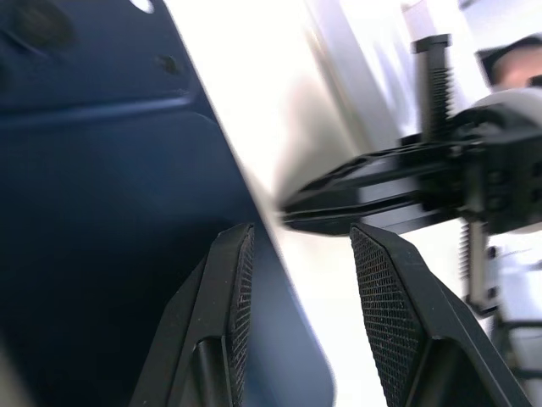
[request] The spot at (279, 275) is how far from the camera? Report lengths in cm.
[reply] ~13.1 cm
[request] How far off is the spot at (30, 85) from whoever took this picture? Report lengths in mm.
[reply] ~74 mm
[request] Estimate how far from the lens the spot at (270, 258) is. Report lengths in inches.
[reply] ~5.1 in
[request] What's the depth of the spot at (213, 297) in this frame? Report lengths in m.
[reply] ~0.066 m
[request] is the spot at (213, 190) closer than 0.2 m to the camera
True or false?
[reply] true
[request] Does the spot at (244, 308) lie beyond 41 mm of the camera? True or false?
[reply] true
